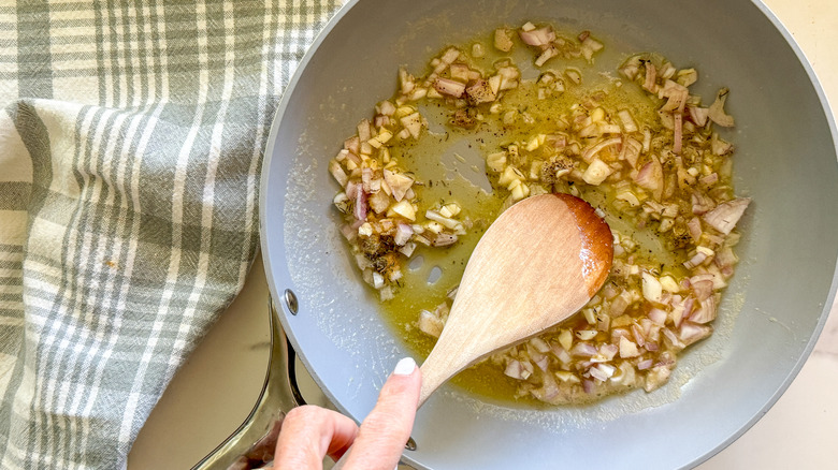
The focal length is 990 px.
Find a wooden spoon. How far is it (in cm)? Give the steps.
Pixel: (522, 280)
Opposite edges: (419, 405), (593, 209)
Span in pixels = √((593 − 419)² + (405 − 209)²) = 262 px
Actual span ≈ 12.5 cm
Distance = focal length × actual span / span in pixels = 990 × 12.5 / 262 = 47.2 cm
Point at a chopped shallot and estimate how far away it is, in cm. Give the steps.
Pixel: (726, 215)
Opposite edges: (710, 225), (750, 199)
Span in pixels = √((750 − 710)² + (225 − 199)²) = 48 px
Actual span ≈ 2.4 cm
Distance = focal length × actual span / span in pixels = 990 × 2.4 / 48 = 49.5 cm
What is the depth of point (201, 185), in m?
0.474
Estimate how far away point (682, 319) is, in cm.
49.3
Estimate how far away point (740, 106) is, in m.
0.486
